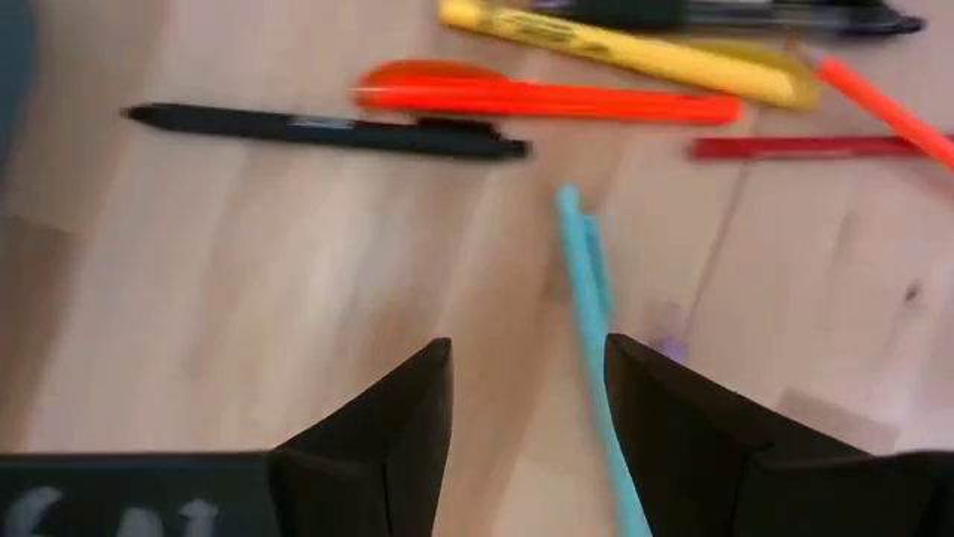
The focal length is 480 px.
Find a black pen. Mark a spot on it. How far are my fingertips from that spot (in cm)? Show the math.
Where the fingertips would meet: at (526, 357), depth ≈ 11.0 cm
Black pen: at (319, 130), depth ≈ 17.3 cm
Forward = object depth - fingertip depth = 17.3 - 11.0 = 6.3 cm
Right of the fingertips ≈ -6.8 cm
Down from the fingertips ≈ -7.0 cm
Distance = sqrt(forward^2 + right^2 + down^2) = sqrt(6.3^2 + (-6.8)^2 + (-7.0)^2) = 11.6 cm
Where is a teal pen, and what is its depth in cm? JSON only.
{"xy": [592, 312], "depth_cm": 17.6}
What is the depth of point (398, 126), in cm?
17.4
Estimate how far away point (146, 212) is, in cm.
17.8
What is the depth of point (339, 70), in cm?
17.8
